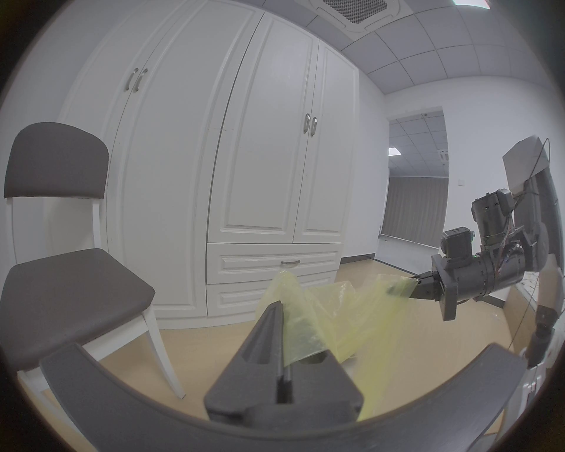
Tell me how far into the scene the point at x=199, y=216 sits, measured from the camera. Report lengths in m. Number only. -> 0.526
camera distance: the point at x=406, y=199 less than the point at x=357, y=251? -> No.
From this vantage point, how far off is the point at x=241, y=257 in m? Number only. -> 0.633
